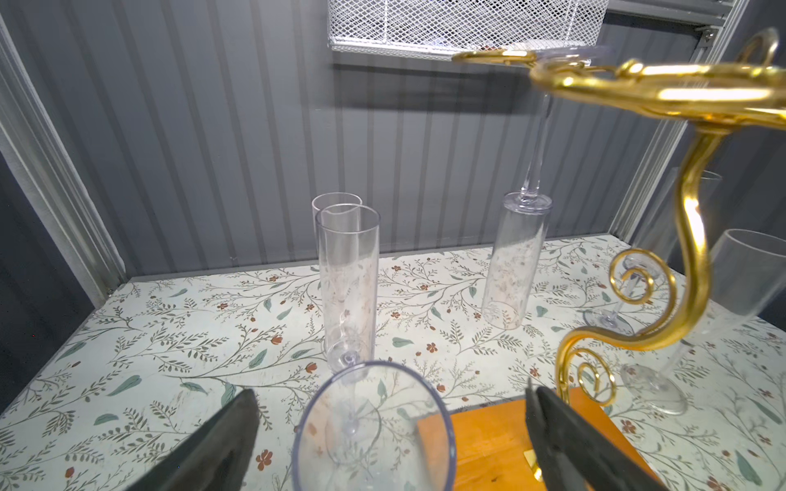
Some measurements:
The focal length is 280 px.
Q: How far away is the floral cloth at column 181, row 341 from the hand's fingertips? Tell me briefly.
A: That's about 0.436 m.
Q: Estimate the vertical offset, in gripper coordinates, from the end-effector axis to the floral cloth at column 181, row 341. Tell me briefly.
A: You'd move 0.205 m down.
